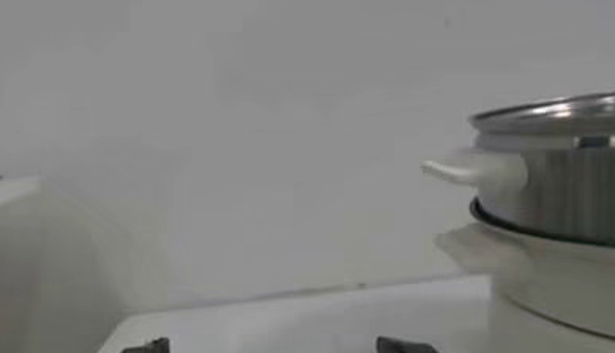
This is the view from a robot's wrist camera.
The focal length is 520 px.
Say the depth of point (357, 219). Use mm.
700 millimetres

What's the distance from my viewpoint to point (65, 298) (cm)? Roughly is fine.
70 centimetres

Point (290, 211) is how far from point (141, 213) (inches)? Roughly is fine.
8 inches

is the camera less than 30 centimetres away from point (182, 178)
no

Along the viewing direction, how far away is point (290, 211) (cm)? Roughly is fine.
70 centimetres

